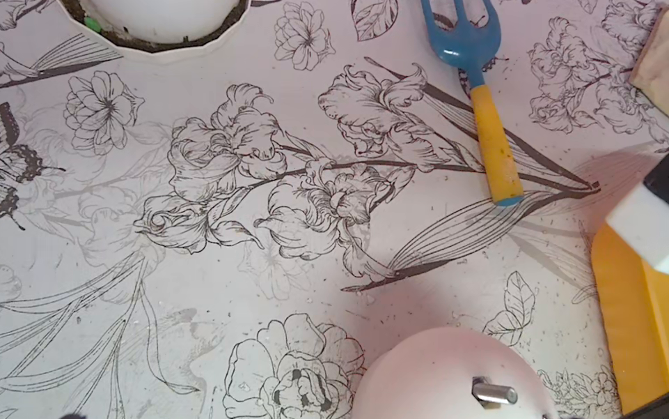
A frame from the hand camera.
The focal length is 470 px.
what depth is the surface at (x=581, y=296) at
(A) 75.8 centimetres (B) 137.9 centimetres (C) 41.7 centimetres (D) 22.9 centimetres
(C) 41.7 centimetres

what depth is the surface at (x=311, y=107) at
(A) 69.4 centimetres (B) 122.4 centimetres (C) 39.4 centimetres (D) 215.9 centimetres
(C) 39.4 centimetres

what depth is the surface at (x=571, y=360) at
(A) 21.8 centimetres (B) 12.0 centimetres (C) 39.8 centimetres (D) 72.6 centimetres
(C) 39.8 centimetres

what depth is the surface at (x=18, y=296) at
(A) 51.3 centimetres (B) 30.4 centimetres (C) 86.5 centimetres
(B) 30.4 centimetres

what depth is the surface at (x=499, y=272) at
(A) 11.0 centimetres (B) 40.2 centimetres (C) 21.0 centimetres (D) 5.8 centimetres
(B) 40.2 centimetres

